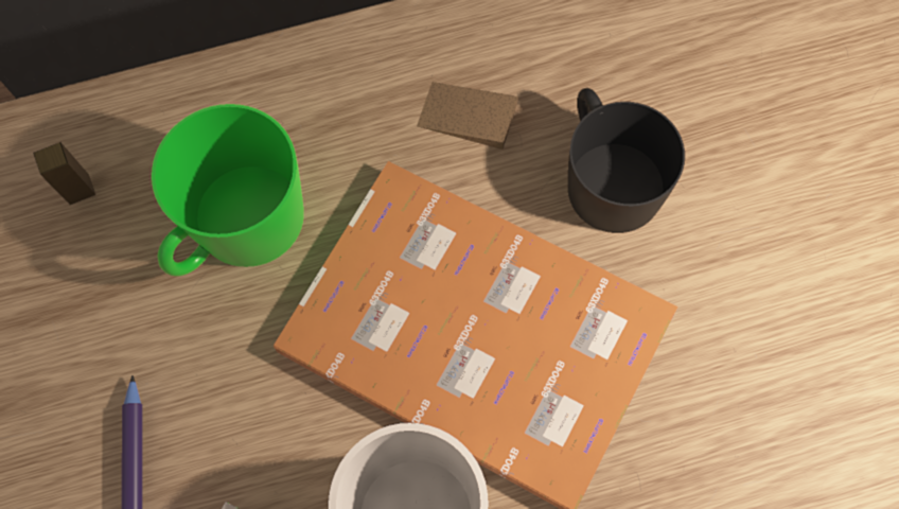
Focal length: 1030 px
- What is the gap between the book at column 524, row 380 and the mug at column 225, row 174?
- about 3 centimetres
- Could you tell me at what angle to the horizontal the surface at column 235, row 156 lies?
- about 84 degrees
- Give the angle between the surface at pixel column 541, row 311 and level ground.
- about 0 degrees
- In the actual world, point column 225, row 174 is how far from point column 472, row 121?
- about 19 centimetres
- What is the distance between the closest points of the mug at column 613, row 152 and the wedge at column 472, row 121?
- about 5 centimetres
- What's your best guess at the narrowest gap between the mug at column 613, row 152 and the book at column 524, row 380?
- about 3 centimetres
